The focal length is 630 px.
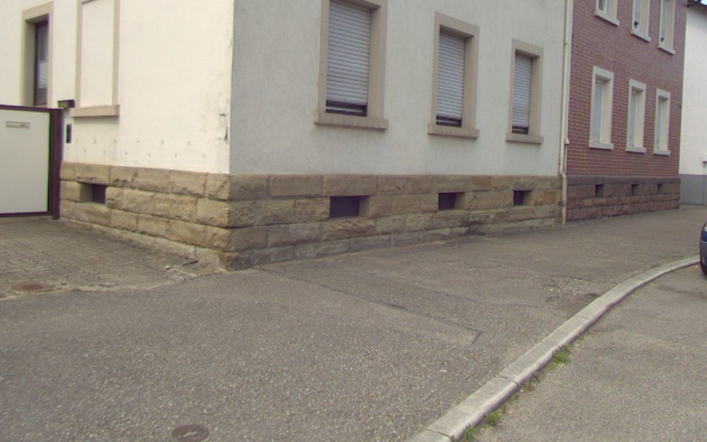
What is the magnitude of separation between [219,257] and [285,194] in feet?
3.55

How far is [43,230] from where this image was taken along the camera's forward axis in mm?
9004

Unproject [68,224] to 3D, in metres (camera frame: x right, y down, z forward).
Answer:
(-4.36, 0.04, 9.53)

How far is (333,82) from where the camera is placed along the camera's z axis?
8.36m

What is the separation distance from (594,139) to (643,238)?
3.56m

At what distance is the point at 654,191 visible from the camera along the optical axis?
18076 mm

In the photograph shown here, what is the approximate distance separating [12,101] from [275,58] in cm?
648

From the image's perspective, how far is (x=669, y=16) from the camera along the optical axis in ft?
61.6

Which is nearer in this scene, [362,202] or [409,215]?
[362,202]

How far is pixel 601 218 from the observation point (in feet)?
49.1

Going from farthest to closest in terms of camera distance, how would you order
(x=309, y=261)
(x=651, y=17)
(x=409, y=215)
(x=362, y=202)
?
(x=651, y=17) > (x=409, y=215) > (x=362, y=202) > (x=309, y=261)

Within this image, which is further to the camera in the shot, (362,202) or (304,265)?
(362,202)

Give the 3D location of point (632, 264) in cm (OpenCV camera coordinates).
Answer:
(386, 57, 885)

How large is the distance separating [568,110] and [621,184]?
3715mm

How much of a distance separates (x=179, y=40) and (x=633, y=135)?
13.7m

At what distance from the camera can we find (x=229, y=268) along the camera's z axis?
704 cm

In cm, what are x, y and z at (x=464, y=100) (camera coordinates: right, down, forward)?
(190, -199, 1071)

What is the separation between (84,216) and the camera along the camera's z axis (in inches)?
367

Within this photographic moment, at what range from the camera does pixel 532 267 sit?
324 inches

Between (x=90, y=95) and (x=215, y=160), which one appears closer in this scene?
(x=215, y=160)

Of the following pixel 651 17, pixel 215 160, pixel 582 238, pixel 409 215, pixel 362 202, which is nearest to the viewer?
pixel 215 160

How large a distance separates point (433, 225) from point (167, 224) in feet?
13.7

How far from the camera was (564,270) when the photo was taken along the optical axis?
8.06 meters
